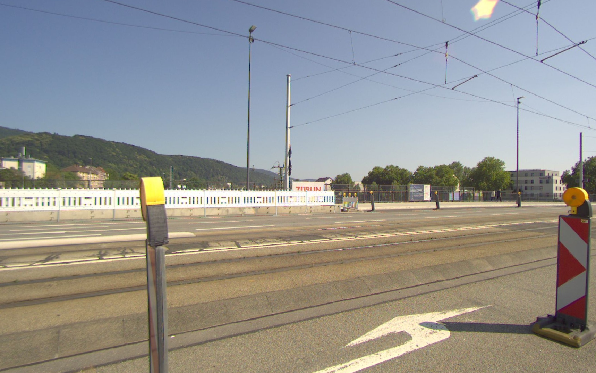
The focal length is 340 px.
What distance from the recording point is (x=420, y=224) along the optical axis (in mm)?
11547

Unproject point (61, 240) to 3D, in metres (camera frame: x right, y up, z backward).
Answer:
(-5.35, -1.17, -7.89)

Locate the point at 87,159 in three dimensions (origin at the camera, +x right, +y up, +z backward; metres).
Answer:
(-11.52, 1.43, -18.95)

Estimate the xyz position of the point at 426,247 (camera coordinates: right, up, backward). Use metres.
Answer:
(2.67, -1.21, -7.03)

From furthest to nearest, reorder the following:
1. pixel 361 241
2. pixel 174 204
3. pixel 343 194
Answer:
pixel 343 194, pixel 174 204, pixel 361 241

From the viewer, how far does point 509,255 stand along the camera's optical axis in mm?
6688

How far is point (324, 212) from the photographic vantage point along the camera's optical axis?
2056 centimetres

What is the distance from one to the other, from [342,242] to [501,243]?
3601mm

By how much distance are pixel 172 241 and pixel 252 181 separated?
21348 millimetres

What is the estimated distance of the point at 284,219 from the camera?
15.5 metres

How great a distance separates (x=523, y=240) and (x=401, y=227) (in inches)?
131

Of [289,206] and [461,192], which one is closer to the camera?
[289,206]

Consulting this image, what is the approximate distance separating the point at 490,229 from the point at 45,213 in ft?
58.0

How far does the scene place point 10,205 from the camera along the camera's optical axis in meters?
14.9

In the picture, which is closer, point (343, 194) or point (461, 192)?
point (343, 194)

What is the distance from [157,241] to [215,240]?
129 centimetres

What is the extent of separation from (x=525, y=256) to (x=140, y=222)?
13.3 metres

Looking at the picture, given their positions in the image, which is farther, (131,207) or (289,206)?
(289,206)

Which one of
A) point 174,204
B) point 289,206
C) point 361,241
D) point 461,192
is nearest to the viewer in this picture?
point 361,241

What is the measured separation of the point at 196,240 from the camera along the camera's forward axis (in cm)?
795

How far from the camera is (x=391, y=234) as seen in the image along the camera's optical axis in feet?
29.2

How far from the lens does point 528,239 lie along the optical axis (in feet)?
27.2

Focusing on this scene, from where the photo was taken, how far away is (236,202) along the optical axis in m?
19.9
